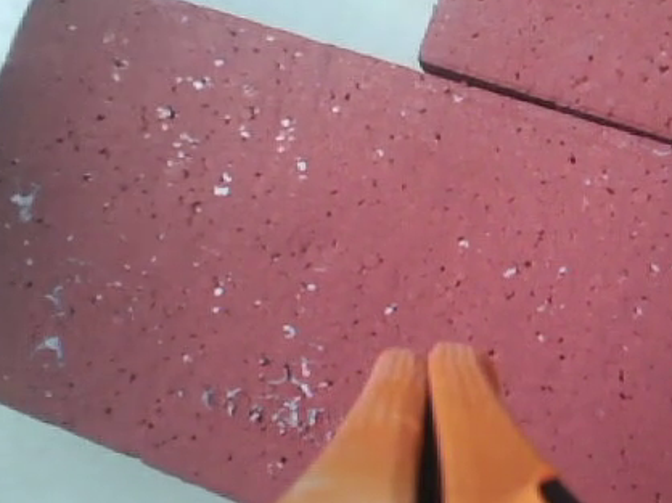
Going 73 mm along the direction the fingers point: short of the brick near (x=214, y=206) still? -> yes
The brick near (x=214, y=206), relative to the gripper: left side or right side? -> left
